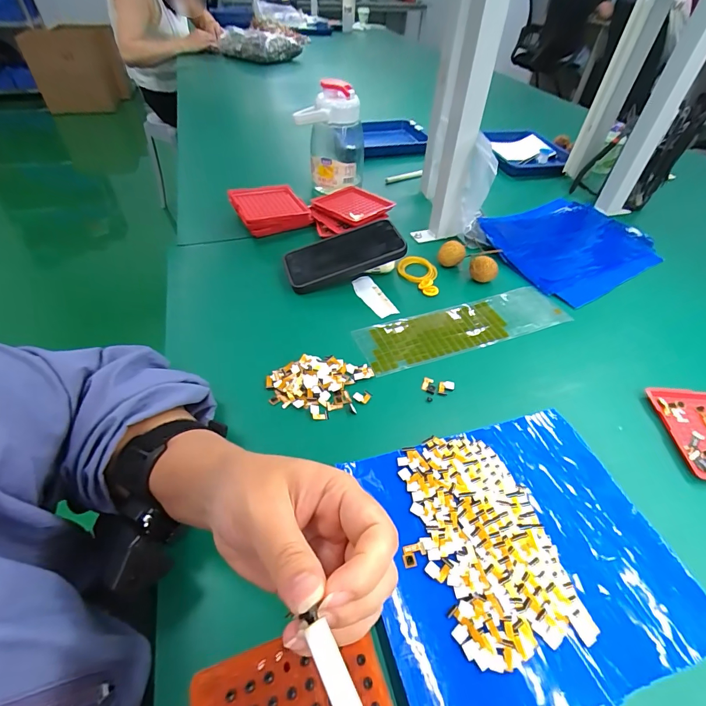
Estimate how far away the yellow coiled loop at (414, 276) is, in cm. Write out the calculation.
Opposite edges: (397, 270), (437, 270)
True size across the view ≈ 5.6 cm
Size in the image = 437 - 397 = 40 px
Focal length ≈ 370 px
Distance = focal length × true size / size in the image = 370 × 5.6 / 40 = 51.8 cm
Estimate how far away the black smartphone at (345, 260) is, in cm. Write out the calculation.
Opposite edges: (287, 277), (402, 237)
True size across the view ≈ 16.4 cm
Size in the image = √((402 - 287)² + (277 - 237)²) = 122 px
Distance = focal length × true size / size in the image = 370 × 16.4 / 122 = 49.7 cm
